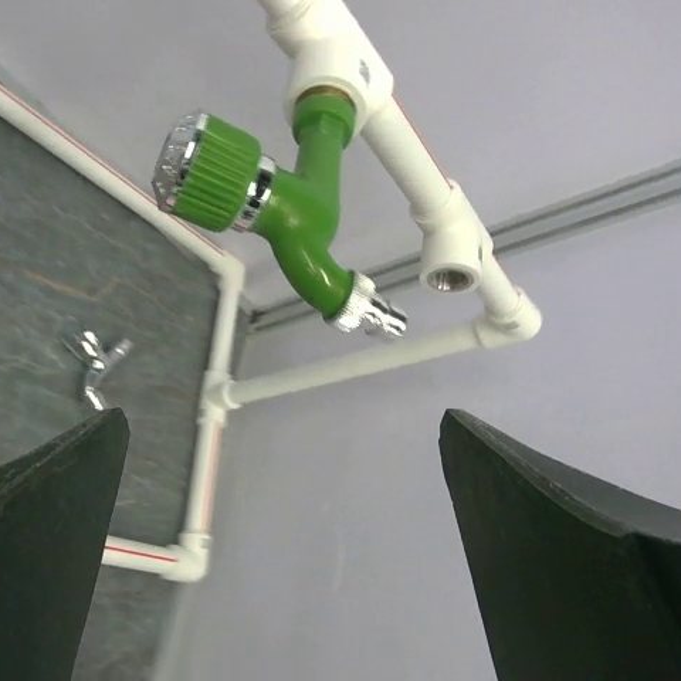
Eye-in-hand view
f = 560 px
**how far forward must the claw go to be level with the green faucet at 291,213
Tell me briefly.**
Around 8.4 centimetres to go.

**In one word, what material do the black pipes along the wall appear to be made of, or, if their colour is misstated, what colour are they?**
White

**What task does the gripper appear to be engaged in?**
Approaching a tap on pipework

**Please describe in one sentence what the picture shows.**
The picture shows a green tap with a clear-capped handle fitted to white pipework, with a metallic tap in front of a dark marbled surface in the background and two dark gripper fingers in the foreground.

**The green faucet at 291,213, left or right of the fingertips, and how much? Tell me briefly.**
Probably 0.4 centimetres to the right.

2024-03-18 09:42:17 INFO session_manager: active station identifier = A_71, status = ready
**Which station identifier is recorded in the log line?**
A_71

